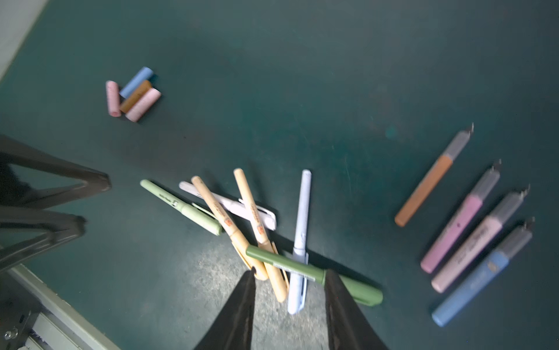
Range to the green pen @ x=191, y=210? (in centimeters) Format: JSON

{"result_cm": 24}

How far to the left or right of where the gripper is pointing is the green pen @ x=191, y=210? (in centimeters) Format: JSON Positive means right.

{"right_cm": -12}

